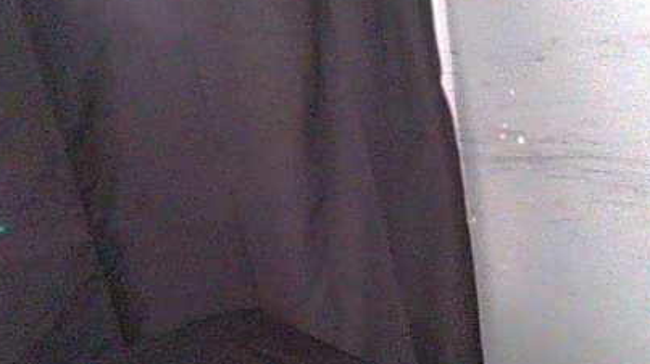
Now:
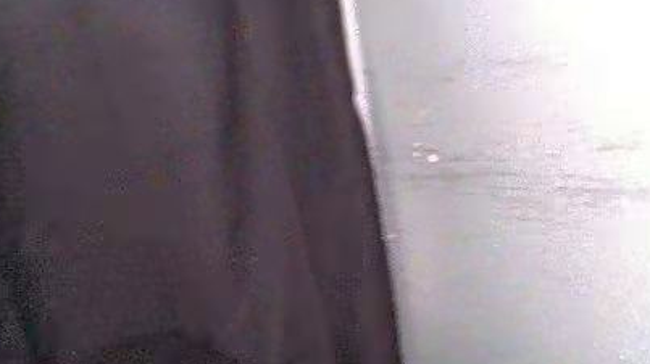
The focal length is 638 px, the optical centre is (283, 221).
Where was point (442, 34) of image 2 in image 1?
[537, 12]
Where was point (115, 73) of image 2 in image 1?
[204, 53]
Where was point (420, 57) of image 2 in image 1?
[511, 36]
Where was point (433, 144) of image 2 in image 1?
[521, 125]
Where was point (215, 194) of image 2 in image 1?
[297, 174]
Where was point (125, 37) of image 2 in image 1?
[214, 18]
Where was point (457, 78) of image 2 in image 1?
[551, 57]
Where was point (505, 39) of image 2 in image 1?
[606, 17]
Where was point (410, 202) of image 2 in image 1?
[495, 185]
